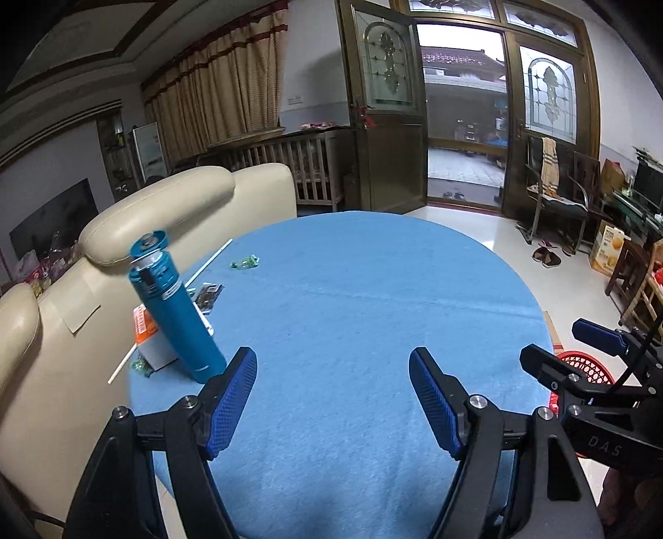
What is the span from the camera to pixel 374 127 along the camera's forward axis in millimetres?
1654

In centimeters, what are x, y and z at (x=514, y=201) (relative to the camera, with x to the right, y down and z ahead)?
(190.1, -86.0, 203.2)

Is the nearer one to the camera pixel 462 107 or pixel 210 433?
pixel 210 433

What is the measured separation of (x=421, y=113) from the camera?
186.3 cm

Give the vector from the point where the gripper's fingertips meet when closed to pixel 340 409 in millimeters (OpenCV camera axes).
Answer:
(12, 121, 161)

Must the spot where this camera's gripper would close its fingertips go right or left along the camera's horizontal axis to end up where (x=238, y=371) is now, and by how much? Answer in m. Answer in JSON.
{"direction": "left", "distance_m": 0.036}

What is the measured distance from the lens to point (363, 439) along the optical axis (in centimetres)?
25.5

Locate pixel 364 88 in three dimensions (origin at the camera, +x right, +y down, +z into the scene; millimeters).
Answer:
(242, -1438, 1444)

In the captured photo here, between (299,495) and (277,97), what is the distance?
10.354ft

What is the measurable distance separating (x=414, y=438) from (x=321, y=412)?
11.9 centimetres

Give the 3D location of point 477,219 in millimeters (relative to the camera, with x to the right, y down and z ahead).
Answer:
(1443, -636, 2146)

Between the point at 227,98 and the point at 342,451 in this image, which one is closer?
the point at 342,451

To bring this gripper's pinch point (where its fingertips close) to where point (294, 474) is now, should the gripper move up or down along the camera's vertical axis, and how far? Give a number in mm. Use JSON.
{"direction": "down", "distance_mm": 177}

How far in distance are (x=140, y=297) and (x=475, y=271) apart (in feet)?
1.943

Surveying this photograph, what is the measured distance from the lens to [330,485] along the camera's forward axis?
0.695 feet

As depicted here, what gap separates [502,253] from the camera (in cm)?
164.4

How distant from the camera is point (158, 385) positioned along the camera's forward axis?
32.7 centimetres

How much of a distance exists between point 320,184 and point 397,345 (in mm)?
2009

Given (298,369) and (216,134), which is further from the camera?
(216,134)

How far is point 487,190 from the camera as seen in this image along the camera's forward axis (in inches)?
97.00

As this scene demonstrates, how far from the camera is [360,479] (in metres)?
0.215

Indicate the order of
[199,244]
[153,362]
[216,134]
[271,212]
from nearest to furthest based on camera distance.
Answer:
[153,362] → [199,244] → [271,212] → [216,134]

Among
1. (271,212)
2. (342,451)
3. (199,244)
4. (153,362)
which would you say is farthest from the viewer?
(271,212)

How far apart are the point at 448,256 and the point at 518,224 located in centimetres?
223.4

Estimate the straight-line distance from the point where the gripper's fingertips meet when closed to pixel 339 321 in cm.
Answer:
29.2

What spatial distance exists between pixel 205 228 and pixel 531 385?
834 millimetres

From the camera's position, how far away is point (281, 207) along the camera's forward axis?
981mm
